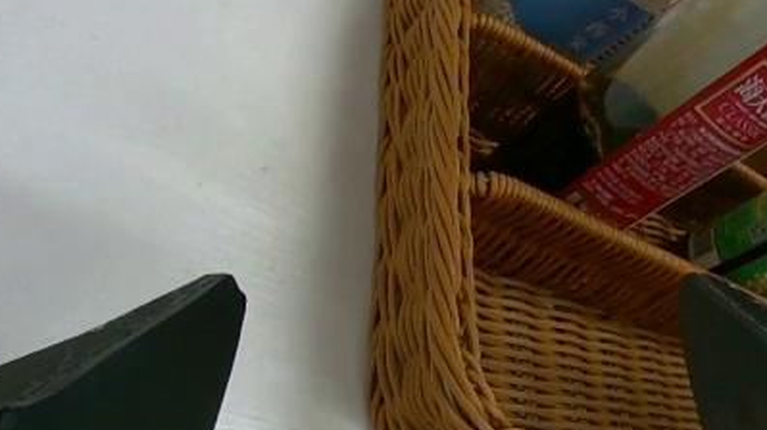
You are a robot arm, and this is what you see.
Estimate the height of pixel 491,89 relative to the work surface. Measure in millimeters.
32 mm

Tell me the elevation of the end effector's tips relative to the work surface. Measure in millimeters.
125 mm

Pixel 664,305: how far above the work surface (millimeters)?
34 mm

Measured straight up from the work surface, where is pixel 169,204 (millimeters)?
0 mm

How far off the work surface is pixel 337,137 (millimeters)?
0 mm

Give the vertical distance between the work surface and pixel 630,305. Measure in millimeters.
25 mm

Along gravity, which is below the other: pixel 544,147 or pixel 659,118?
Pixel 544,147

